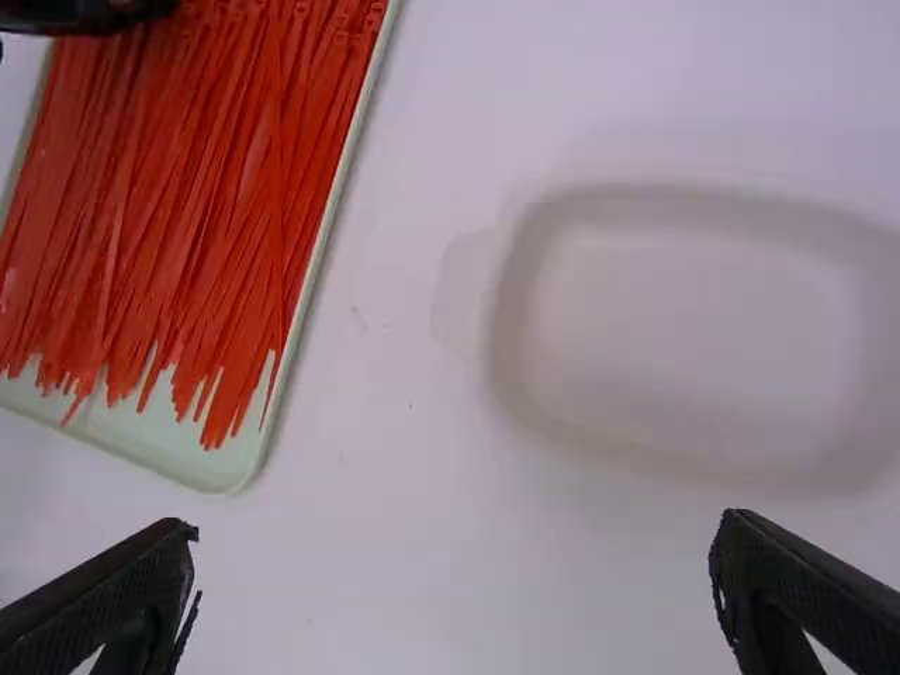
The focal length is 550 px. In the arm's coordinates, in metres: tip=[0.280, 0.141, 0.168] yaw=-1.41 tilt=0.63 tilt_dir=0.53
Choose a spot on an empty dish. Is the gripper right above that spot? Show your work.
Empty dish: at (674, 339)
Spot straight below the gripper: (556, 457)
Error right in the picture ≈ 0.061 m
Error up in the picture ≈ 0.059 m
Picture right, in the arm's axes = (cos(yaw), sin(yaw)) = (cos(-1.41), sin(-1.41)) = (0.160, -0.987)
Picture up, in the arm's axes = (-sin(yaw), cos(yaw)) = (0.987, 0.160)
Move = error right * picture right + error up * picture up = 0.061 * (0.160, -0.987) + 0.059 * (0.987, 0.160) = (0.068, -0.051) m
New position = tip + move = (0.280, 0.141) + (0.068, -0.051) = (0.348, 0.090) m
Length of the move = sqrt(0.068^2 + (-0.051)^2) = 0.085 m
Lined up (within 0.02 m)? 0.085 >= 0.02, so no
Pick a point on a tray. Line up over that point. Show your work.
Tray: at (210, 456)
Spot straight below the gripper: (556, 457)
Error right in the picture ≈ -0.211 m
Error up in the picture ≈ 0.000 m
Picture right, in the arm's axes = (cos(yaw), sin(yaw)) = (cos(-1.41), sin(-1.41)) = (0.160, -0.987)
Picture up, in the arm's axes = (-sin(yaw), cos(yaw)) = (0.987, 0.160)
Move = error right * picture right + error up * picture up = -0.211 * (0.160, -0.987) + 0.000 * (0.987, 0.160) = (-0.034, 0.208) m
New position = tip + move = (0.280, 0.141) + (-0.034, 0.208) = (0.246, 0.349) m
Length of the move = sqrt((-0.034)^2 + 0.208^2) = 0.211 m
Lined up to begin with (within 0.02 m)? 0.211 >= 0.02, so no
